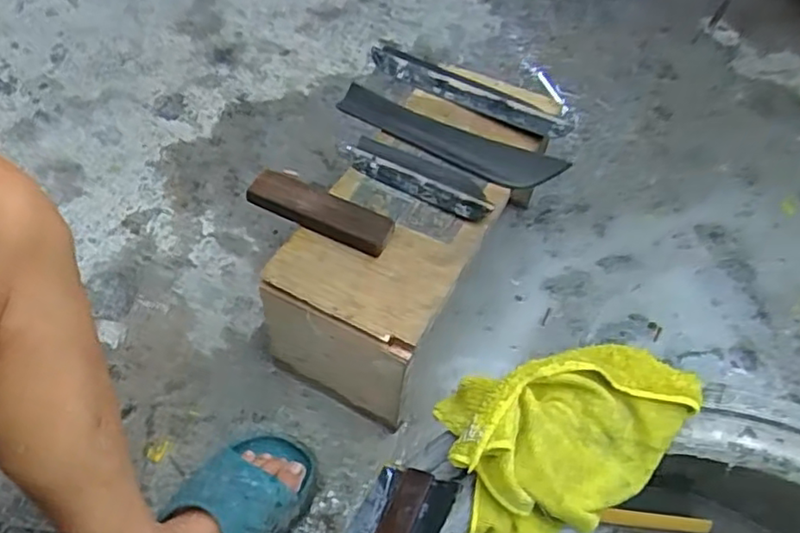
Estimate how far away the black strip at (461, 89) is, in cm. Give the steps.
Endpoints: (371, 59), (575, 125)
Actual span ≈ 27.4 cm
Span in pixels = √((575 − 371)² + (125 − 59)²) = 214 px
Focal length ≈ 640 px
Depth = focal length × actual span ÷ span in pixels = 640 × 27.4 ÷ 214 = 81.9 cm
